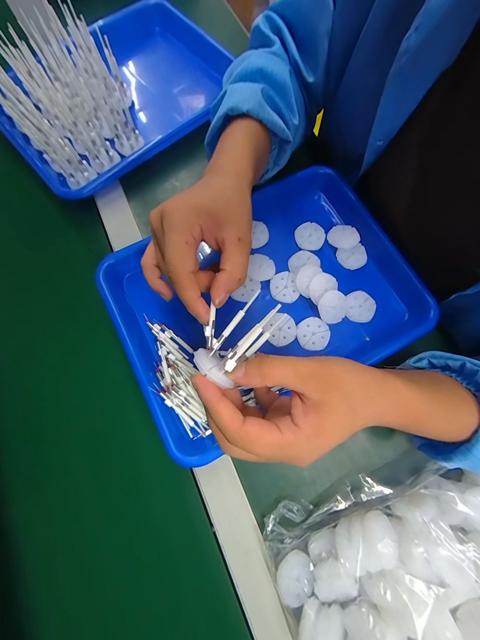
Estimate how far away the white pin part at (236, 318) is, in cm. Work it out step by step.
Opposite edges: (259, 289), (210, 353)
Physical size ≈ 6.5 cm
Size in the image = √((259 - 210)² + (353 - 289)²) = 81 px
Focal length ≈ 240 px
Depth = focal length × physical size / size in the image = 240 × 6.5 / 81 = 19.3 cm
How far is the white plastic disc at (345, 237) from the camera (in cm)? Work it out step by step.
Opposite edges: (326, 237), (360, 237)
Physical size ≈ 4.3 cm
Size in the image = 360 - 326 = 34 px
Depth = focal length × physical size / size in the image = 240 × 4.3 / 34 = 30.4 cm
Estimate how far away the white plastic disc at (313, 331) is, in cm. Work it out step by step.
Opposite edges: (313, 316), (313, 351)
Physical size ≈ 4.0 cm
Size in the image = 351 - 316 = 35 px
Depth = focal length × physical size / size in the image = 240 × 4.0 / 35 = 27.4 cm
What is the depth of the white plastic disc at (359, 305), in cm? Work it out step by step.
Opposite edges: (361, 290), (361, 323)
Physical size ≈ 3.9 cm
Size in the image = 323 - 290 = 33 px
Depth = focal length × physical size / size in the image = 240 × 3.9 / 33 = 28.4 cm
